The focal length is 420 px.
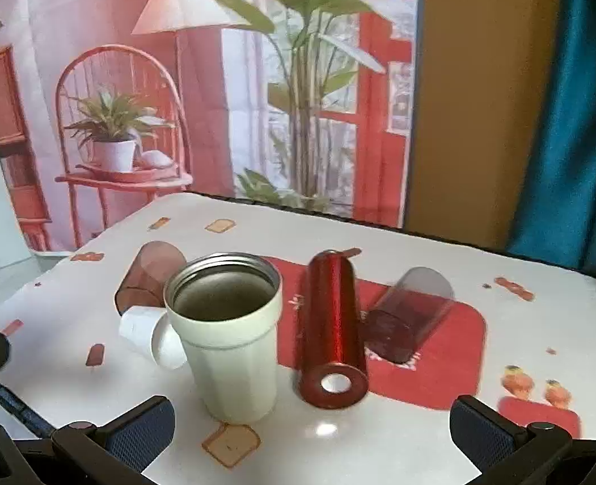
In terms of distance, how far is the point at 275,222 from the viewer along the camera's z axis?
690 mm

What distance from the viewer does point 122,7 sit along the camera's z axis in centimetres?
79.5

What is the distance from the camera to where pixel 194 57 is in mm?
832

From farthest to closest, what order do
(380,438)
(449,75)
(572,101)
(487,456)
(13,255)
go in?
(13,255) → (449,75) → (572,101) → (380,438) → (487,456)

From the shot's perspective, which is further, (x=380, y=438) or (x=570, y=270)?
(x=570, y=270)

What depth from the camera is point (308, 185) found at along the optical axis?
920mm

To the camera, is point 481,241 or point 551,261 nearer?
point 551,261

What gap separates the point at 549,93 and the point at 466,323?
32.2 cm

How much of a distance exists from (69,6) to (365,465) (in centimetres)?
111.1

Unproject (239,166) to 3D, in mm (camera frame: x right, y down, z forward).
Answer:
(-132, -174, 945)

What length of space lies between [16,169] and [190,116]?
0.661 meters

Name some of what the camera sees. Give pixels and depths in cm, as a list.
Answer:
- red metal cup (333, 333): 38.5 cm

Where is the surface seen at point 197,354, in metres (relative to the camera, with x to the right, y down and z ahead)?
(-0.077, 0.083, 0.307)

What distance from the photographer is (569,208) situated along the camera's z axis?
516mm

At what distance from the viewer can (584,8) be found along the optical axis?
0.378 m

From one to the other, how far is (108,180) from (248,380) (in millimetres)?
906

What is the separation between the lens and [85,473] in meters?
0.065

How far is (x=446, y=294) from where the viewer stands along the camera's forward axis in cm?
43.2
